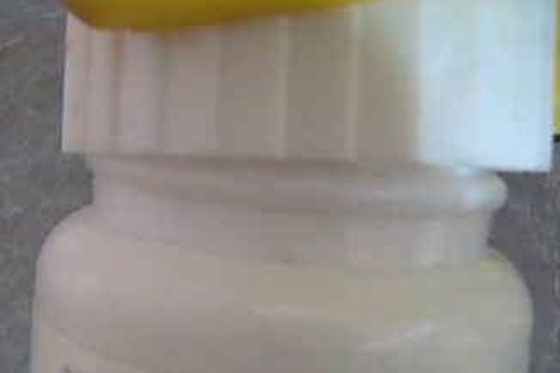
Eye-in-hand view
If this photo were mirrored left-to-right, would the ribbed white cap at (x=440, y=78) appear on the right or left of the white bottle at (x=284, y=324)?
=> Left
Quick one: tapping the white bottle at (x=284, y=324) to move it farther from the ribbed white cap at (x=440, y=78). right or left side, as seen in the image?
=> Right
